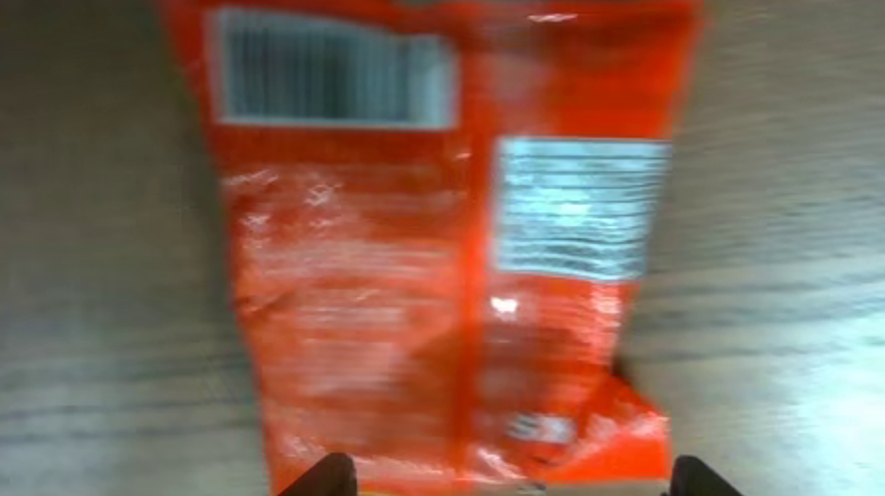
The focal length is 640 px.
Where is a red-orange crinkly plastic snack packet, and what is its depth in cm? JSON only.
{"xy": [438, 119], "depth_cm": 13.9}
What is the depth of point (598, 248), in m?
0.152
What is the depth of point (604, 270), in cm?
15.3
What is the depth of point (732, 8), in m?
0.149
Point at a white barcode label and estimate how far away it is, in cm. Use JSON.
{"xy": [310, 69], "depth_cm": 13.7}
